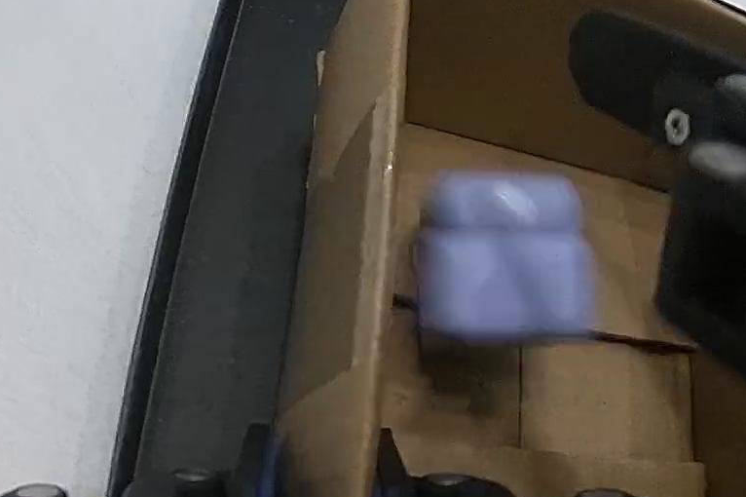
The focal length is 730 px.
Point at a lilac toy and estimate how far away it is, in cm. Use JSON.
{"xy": [505, 262], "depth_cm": 18.2}
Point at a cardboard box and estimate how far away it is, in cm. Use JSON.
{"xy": [446, 60], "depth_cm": 21.9}
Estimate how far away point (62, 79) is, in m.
0.250
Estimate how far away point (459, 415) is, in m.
0.215
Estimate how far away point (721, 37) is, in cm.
19.2
